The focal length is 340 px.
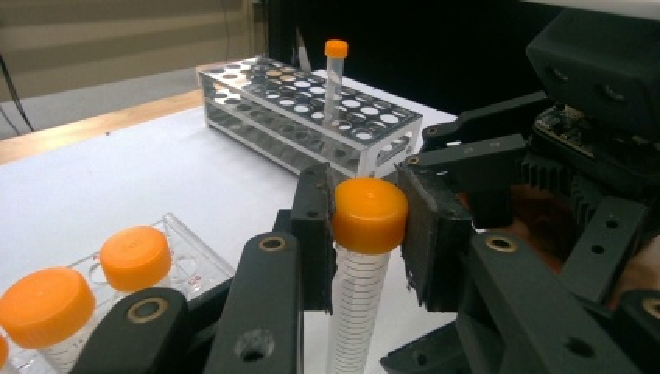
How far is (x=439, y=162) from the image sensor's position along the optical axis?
0.142m

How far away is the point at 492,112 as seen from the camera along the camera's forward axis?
15.1cm

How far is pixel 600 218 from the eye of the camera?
0.103m

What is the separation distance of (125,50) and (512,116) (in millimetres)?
1648

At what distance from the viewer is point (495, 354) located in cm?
6.5

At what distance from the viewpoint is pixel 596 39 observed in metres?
0.105

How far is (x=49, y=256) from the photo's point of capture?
0.835 ft

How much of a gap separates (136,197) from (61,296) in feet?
0.807

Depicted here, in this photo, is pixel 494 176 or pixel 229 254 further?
pixel 229 254

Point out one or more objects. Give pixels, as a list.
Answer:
- clear graduated tube (358, 281)

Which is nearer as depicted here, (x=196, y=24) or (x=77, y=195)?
(x=77, y=195)

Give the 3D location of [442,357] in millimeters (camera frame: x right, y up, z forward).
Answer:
(28, -42, 82)

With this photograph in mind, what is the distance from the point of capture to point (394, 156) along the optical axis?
1.083ft

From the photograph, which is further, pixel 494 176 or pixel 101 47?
pixel 101 47

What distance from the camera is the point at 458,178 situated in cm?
14.2

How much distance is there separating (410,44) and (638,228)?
1154 mm

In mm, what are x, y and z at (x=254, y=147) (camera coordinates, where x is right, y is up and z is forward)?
(-86, 45, 385)

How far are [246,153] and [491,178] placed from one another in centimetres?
30.4
